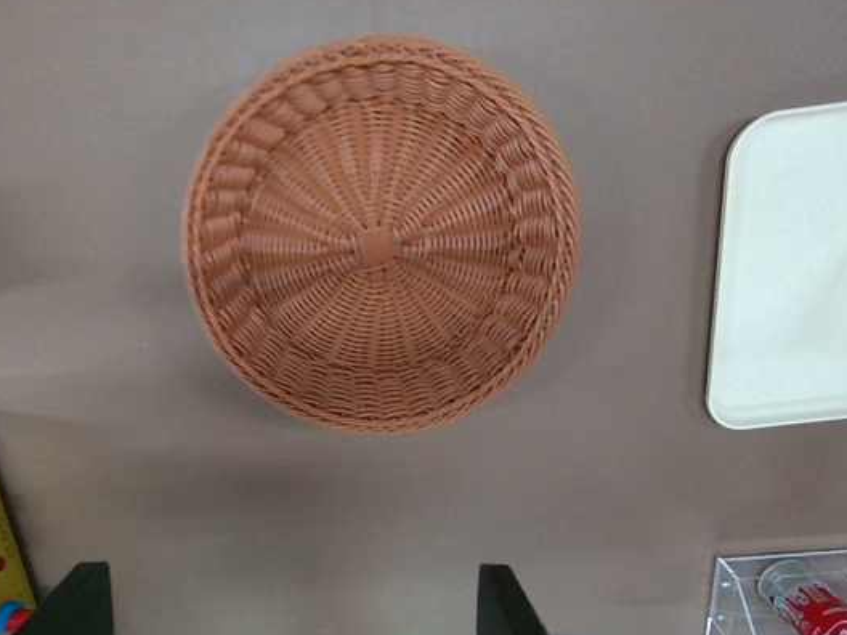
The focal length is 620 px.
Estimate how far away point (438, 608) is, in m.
0.645
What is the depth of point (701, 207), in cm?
49.4
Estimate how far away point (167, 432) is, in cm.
57.9
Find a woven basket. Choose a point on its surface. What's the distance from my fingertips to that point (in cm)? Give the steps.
Where the fingertips would meet: pixel (299, 573), depth ≈ 16.3 cm
Woven basket: pixel (382, 209), depth ≈ 48.9 cm
Ahead = object depth − fingertip depth = 48.9 − 16.3 = 32.6 cm
Right of the fingertips ≈ 4.1 cm
Down from the fingertips ≈ -18.2 cm
Distance = √(ahead² + right² + down²) = √(32.6² + 4.1² + (-18.2)²) = 37.6 cm
